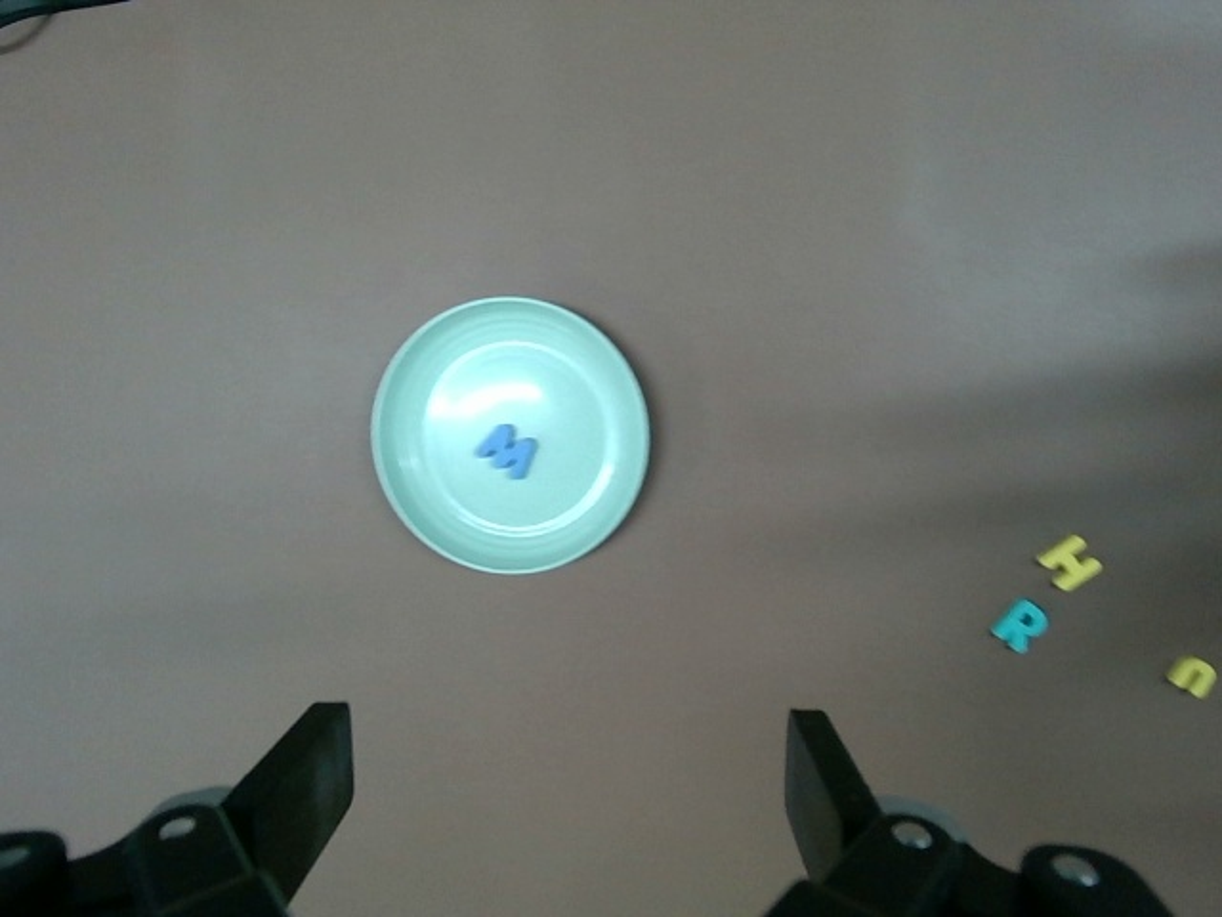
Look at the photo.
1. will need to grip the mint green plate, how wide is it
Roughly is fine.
about 20 cm
